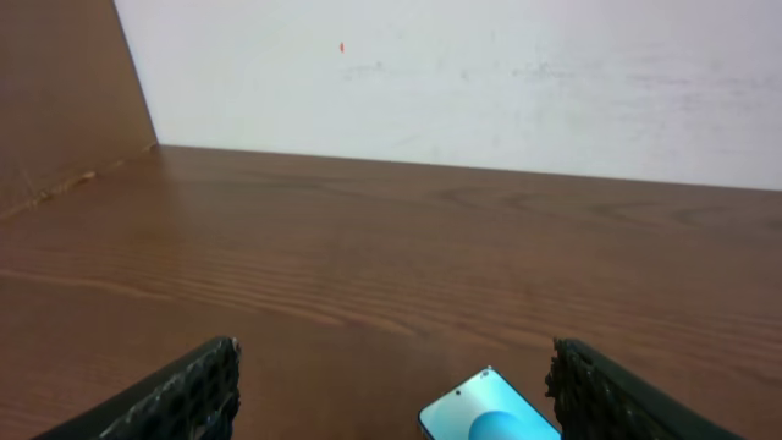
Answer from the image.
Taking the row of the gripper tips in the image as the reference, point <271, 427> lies below it.
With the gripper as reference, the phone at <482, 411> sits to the right.
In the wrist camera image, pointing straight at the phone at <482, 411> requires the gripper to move down.
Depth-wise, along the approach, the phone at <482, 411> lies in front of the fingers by 10.4 cm.
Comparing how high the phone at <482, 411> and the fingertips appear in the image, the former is lower.
